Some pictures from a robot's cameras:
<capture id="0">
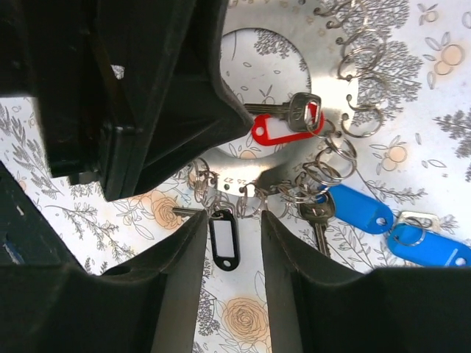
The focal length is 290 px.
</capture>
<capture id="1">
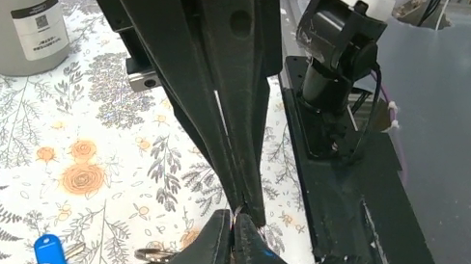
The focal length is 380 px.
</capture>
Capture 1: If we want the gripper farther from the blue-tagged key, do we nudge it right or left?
Right
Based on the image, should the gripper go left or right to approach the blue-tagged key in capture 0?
Right
